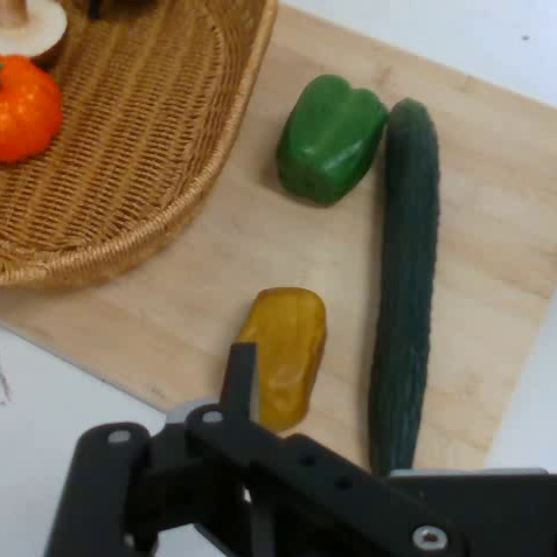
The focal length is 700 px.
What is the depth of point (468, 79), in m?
0.584
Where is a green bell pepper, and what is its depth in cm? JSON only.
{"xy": [332, 134], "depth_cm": 48.8}
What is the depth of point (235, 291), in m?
0.495
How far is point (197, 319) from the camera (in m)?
0.485
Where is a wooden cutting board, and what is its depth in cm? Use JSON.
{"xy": [152, 332], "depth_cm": 48.0}
